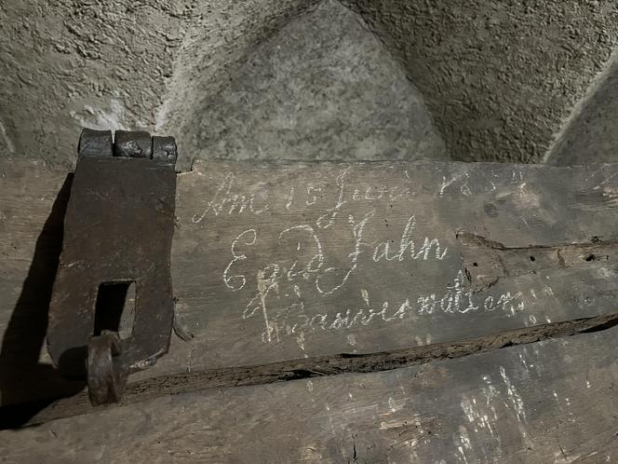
Query: Need to know how long the iron latch is before moving on.
(A) 53 millimetres
(B) 94 millimetres
(C) 165 millimetres
(D) 30 millimetres
Result: (C) 165 millimetres
Query: I'm curious how wide the iron latch is.
(A) 65 millimetres
(B) 33 millimetres
Result: (A) 65 millimetres
